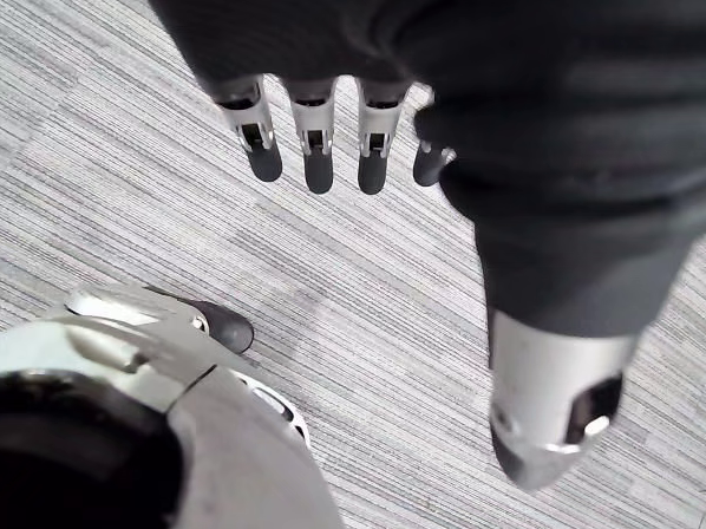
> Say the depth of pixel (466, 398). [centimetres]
63.6 centimetres.
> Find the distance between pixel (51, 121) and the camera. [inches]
20.8 inches.
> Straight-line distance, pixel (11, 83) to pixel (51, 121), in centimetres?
7.8 centimetres.
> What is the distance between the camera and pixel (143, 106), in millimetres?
558 millimetres.
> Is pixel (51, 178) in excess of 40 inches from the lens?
Nope.
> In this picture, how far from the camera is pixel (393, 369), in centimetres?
61.1 centimetres.
